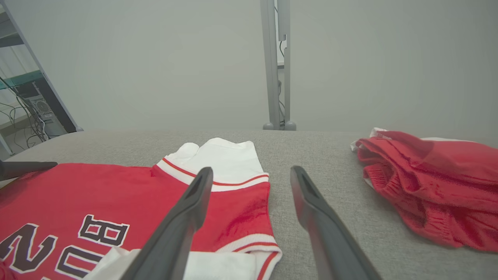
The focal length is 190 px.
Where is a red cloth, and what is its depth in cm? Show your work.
Pixel: (434, 176)
Edge pixels: (421, 235), (435, 141)
Apparent span = √((435 - 421)² + (235 - 141)²) = 95 px
Actual span ≈ 7.2 cm
Depth = focal length · actual span / apparent span = 190 · 7.2 / 95 = 14.4 cm
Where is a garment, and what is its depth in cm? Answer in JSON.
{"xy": [80, 208], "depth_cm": 21.8}
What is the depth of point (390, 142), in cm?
17.1
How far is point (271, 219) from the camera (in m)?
0.18
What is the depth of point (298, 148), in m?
0.29
